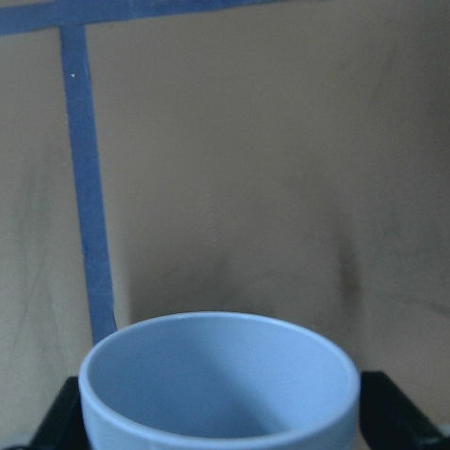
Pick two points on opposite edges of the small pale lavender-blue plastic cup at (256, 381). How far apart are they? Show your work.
True size ≈ 9.2 cm
Opposite edges: (79, 381), (358, 381)
Apparent size = 358 - 79 = 279 px
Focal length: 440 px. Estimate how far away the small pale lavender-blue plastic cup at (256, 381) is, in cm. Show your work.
Depth = focal length · true size / apparent size = 440 · 9.2 / 279 = 14.5 cm
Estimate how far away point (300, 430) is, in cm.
12.1
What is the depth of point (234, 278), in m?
0.166
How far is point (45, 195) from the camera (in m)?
0.165
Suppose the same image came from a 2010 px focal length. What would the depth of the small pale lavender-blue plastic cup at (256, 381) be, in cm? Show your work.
Depth = focal length · true size / apparent size = 2010 · 9.2 / 279 = 66.3 cm
